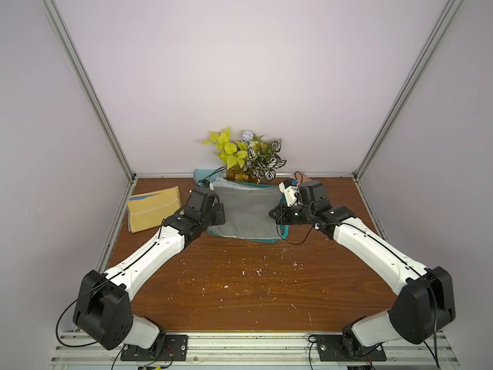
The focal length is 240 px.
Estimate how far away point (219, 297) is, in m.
0.850
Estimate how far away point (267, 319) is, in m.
0.812
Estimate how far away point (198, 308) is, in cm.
82.9
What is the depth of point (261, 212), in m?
0.831
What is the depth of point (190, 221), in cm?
61.5
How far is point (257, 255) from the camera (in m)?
0.955
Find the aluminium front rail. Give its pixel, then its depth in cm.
(298, 347), 76.4 cm
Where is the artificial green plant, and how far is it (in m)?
(252, 159), 0.942 m
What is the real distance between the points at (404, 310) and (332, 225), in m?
0.208
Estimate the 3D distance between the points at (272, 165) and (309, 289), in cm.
48.5
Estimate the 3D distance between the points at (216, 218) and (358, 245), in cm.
40.2
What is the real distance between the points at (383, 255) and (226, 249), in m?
0.588
